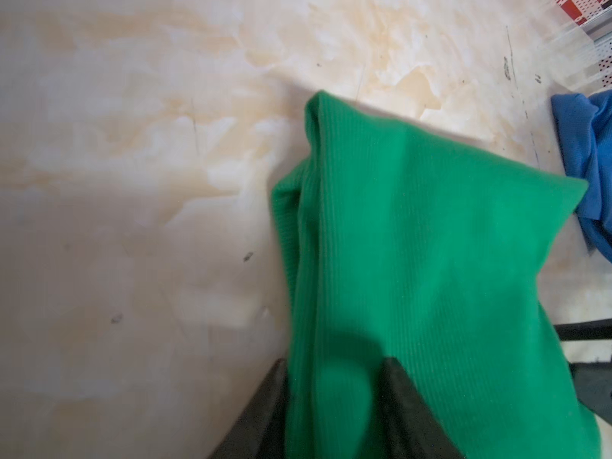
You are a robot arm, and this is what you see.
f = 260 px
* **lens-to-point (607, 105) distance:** 234 millimeters
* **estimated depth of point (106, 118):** 88 millimeters
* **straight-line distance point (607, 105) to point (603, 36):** 376 millimeters
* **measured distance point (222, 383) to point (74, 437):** 37 millimeters
